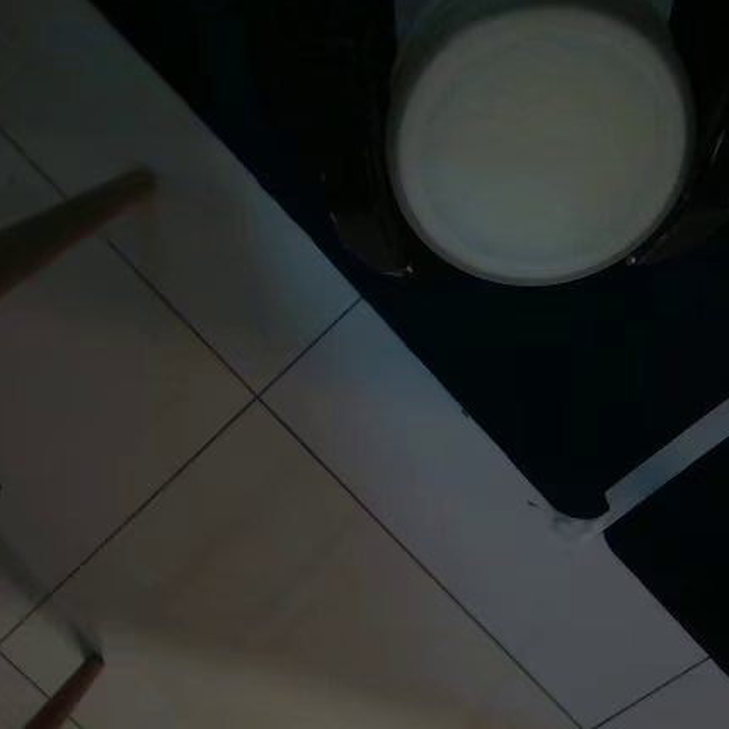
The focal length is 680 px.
(1) How far is the white lid from where the picture was taken (mm)?
Solution: 73 mm
(2) Would you mind estimating how wide the white lid is (mm)?
Solution: 31 mm
